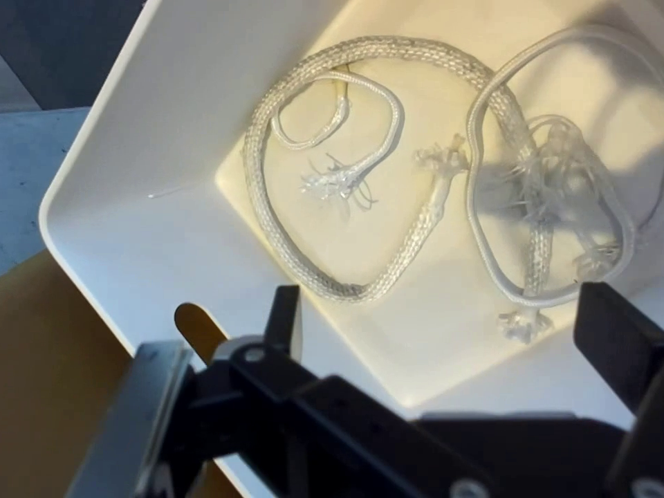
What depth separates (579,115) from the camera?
303 millimetres

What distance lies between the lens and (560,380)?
29.1 centimetres

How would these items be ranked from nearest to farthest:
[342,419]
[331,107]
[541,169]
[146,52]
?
[342,419] → [146,52] → [541,169] → [331,107]

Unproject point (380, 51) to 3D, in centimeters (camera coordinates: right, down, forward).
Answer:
(3.3, -13.6, 34.8)

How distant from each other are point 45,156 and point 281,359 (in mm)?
696

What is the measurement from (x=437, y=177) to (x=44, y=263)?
305mm

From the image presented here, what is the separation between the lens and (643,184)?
0.30 m

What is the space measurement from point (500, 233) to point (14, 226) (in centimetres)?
54.8

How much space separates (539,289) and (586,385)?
0.283 feet

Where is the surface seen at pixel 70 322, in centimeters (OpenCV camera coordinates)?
(-19.5, 5.5, 38.5)

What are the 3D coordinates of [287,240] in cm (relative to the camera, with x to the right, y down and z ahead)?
(-3.6, -0.7, 41.9)

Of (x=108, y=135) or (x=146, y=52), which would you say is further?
(x=108, y=135)

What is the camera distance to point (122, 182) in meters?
0.37

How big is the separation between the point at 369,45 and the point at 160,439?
31.8cm

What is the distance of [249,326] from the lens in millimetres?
392

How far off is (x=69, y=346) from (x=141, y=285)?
0.08m

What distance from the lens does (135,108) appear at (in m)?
0.32

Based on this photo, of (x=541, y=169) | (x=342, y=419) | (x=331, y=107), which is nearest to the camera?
(x=342, y=419)

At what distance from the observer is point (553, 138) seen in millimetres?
313

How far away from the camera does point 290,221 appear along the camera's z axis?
0.42 metres

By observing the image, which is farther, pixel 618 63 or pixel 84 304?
pixel 84 304

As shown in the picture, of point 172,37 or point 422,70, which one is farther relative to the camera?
point 422,70

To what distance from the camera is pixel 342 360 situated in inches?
16.51
